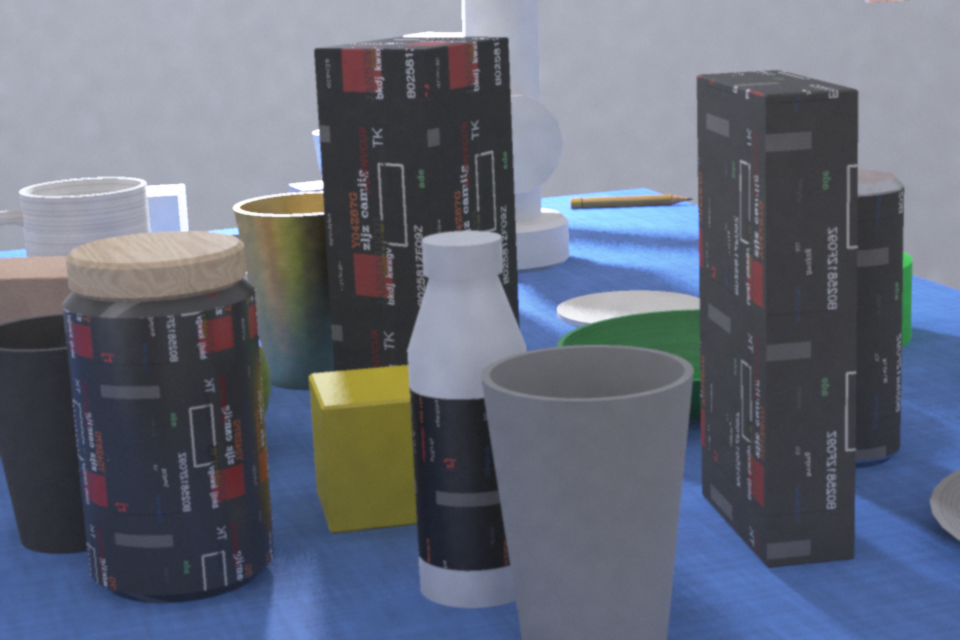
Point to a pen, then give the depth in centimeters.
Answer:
[626, 201], 151.3 centimeters

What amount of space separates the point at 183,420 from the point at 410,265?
0.682 feet

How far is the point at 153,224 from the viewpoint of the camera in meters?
1.358

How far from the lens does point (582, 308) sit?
112.3 cm

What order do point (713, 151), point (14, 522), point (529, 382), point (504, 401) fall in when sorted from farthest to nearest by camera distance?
point (14, 522)
point (713, 151)
point (529, 382)
point (504, 401)

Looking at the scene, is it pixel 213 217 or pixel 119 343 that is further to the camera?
pixel 213 217

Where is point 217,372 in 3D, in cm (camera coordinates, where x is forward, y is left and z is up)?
(65.5, 10.1, -2.0)

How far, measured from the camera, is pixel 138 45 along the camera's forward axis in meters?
3.925

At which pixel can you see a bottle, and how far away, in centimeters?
(457,420), 63.8 centimeters

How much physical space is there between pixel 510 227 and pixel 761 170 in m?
0.244

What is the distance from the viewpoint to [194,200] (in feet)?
13.195

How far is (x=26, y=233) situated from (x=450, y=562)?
1.880 feet

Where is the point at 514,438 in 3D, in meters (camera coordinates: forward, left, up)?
(0.576, -0.012, -0.040)

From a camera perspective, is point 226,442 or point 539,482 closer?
point 539,482

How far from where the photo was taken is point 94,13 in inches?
153.38

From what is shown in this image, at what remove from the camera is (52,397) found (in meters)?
0.707

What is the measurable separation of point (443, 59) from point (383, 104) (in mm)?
36

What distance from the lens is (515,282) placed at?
0.884 meters

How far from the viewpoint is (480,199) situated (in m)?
0.851
